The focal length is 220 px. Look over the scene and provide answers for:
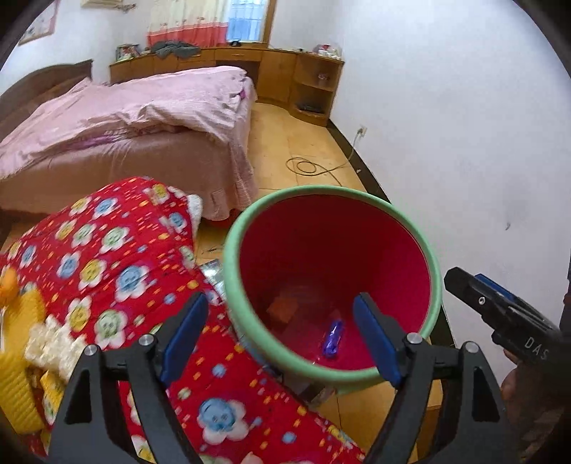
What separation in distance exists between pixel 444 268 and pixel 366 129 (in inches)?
44.86

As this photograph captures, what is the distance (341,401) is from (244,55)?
334.8 cm

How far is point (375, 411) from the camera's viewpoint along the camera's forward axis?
1.775 ft

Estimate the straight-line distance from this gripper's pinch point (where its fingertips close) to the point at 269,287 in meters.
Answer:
0.261

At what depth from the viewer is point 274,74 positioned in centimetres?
223.1

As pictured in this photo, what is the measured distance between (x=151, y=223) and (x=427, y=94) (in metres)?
1.270

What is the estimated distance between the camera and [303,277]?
0.400 m

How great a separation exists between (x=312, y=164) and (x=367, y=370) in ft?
5.121

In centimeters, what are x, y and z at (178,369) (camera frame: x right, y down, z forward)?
(-4.2, 5.4, 6.9)

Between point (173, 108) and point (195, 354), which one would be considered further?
point (173, 108)

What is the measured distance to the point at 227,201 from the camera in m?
0.812

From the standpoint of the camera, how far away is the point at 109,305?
0.151m

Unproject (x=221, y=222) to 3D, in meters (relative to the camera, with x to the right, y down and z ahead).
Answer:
(-0.271, -0.060, 0.934)

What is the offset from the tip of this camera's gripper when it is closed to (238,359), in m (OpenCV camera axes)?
(-0.035, 0.061, 0.019)

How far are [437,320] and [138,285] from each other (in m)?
1.070

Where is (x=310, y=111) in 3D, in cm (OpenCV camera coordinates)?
(32.2, -145.1, 225.7)

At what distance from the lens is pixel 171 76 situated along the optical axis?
51.91 inches

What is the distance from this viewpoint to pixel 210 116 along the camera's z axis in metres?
0.623

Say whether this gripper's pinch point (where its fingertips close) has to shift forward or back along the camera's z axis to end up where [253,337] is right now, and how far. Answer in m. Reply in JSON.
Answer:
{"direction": "forward", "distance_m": 0.026}

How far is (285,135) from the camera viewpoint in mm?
1867

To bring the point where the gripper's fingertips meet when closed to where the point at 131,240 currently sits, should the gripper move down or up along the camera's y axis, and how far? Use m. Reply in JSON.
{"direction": "up", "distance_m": 0.030}

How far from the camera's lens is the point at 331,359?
335mm

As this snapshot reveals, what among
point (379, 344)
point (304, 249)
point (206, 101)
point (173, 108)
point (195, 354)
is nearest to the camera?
point (379, 344)

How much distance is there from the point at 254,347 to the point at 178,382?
7.0cm

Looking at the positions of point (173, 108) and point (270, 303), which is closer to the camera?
point (270, 303)

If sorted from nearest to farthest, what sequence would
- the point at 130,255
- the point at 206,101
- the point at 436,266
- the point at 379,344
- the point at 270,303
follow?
1. the point at 379,344
2. the point at 130,255
3. the point at 436,266
4. the point at 270,303
5. the point at 206,101

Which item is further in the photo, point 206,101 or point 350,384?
point 206,101
